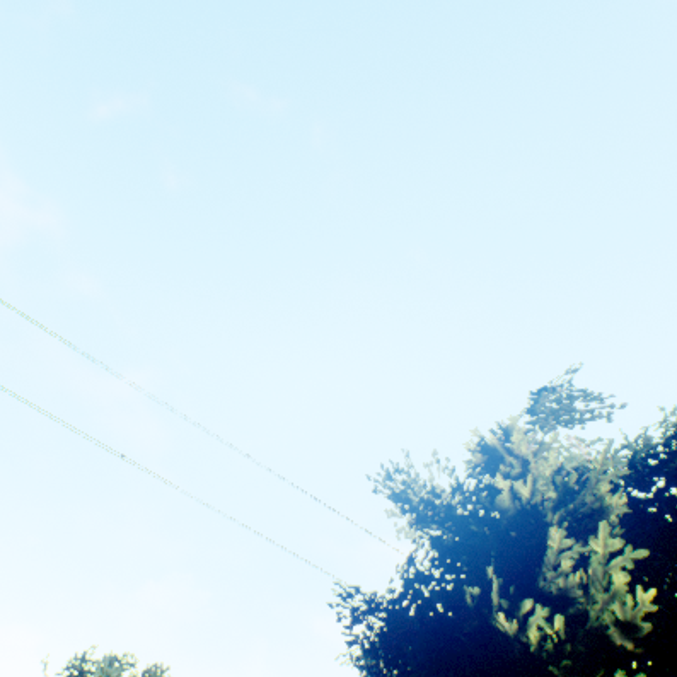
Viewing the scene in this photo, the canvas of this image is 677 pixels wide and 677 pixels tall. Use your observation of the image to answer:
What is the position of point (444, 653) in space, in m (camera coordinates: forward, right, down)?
(6.57, 1.32, 3.98)

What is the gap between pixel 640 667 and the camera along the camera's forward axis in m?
9.74

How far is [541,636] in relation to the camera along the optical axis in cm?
626

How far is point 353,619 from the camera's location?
11.8 metres

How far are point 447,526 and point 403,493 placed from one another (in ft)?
4.88

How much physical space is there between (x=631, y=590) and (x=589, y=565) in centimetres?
397

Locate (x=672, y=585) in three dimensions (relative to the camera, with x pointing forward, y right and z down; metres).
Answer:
(9.53, 5.89, 4.43)

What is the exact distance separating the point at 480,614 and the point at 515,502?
1829mm

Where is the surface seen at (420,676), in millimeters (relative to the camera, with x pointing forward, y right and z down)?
(7228, 1134, 4708)

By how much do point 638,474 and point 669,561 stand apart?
1.84 metres

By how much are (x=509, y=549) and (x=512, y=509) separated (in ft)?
1.89

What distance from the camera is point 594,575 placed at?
258 inches

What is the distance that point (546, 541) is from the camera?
7.30m

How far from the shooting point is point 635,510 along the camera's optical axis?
10905 mm

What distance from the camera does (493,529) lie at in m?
8.28

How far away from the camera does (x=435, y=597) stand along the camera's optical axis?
24.0 feet

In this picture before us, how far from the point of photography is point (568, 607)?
7247 mm

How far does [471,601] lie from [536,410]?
6.69 m
